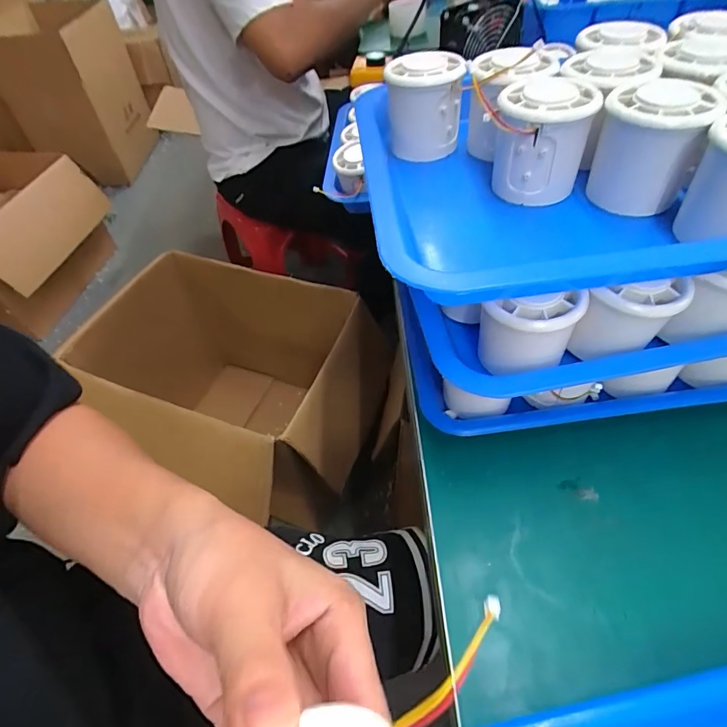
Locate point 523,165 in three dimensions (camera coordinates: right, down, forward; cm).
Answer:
(9.8, -12.1, 27.6)

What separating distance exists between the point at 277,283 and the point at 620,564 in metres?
0.827

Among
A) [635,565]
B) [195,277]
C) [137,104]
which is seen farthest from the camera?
[137,104]

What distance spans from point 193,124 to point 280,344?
2.696ft

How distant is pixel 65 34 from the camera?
1.788 metres

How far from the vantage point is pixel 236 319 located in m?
1.128

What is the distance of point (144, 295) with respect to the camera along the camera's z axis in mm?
1139

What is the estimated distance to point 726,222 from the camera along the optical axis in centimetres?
23.2

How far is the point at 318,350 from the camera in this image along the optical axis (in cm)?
111.1

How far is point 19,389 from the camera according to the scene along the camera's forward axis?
29.7cm

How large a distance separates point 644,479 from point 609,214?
17.5cm

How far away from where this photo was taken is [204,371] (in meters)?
1.326

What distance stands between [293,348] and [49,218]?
43.96 inches

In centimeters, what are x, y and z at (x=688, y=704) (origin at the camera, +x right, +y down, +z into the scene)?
(14.8, 15.5, 20.5)

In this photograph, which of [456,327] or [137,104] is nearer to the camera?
[456,327]

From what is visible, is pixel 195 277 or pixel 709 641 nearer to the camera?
pixel 709 641

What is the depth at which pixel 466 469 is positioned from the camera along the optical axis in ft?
1.022

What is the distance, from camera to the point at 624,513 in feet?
0.949

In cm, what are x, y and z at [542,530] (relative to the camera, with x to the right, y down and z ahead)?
(11.4, 10.6, 28.6)

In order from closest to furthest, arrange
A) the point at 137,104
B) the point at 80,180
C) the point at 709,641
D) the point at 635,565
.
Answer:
the point at 709,641 → the point at 635,565 → the point at 80,180 → the point at 137,104

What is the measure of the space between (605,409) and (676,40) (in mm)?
257

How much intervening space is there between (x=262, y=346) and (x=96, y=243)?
2.978 ft

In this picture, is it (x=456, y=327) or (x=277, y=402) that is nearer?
(x=456, y=327)
